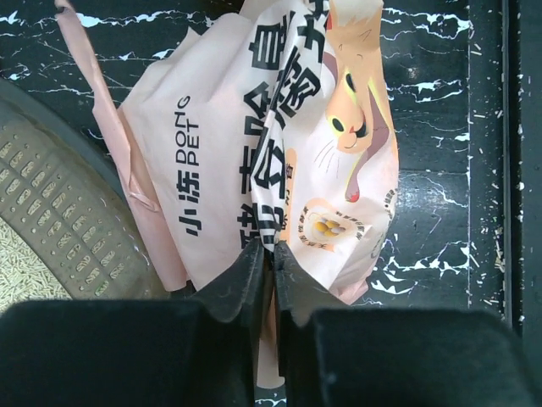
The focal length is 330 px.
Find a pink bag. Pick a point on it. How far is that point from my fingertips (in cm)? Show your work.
Where the fingertips would meet: at (267, 249), depth: about 14.9 cm
Pink bag: at (255, 133), depth: about 14.1 cm
Ahead = object depth - fingertip depth = 14.1 - 14.9 = -0.8 cm
Right of the fingertips: about -0.5 cm
Down from the fingertips: about -5.0 cm
Straight-line distance = sqrt(ahead^2 + right^2 + down^2) = sqrt((-0.8)^2 + (-0.5)^2 + (-5.0)^2) = 5.1 cm
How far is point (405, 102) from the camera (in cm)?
29.7
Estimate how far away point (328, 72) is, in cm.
15.9
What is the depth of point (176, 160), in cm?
15.6
